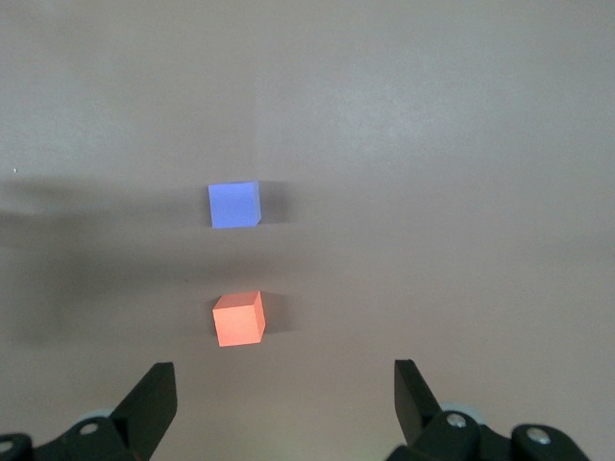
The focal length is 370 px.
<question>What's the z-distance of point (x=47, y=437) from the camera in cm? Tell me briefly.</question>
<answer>Somewhere near 66.2 cm.</answer>
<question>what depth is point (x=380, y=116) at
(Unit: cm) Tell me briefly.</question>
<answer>Depth: 53.8 cm.</answer>
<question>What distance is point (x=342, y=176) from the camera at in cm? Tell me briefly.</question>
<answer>Its depth is about 55.7 cm.</answer>
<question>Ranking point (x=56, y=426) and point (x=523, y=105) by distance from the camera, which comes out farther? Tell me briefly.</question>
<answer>Point (x=56, y=426) sits farther back.</answer>
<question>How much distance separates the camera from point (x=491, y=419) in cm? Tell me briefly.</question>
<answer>64.1 cm.</answer>
